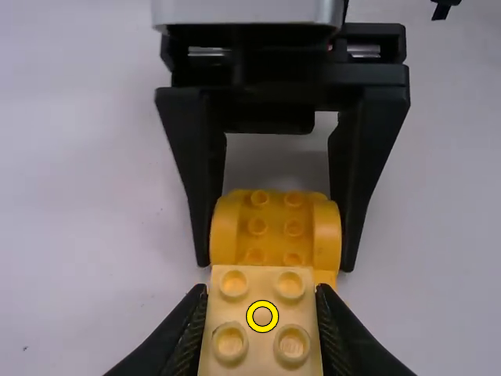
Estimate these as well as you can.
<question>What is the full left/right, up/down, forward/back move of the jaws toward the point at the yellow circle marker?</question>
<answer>Right 0.0 inches, down 0.0 inches and back 0.2 inches</answer>
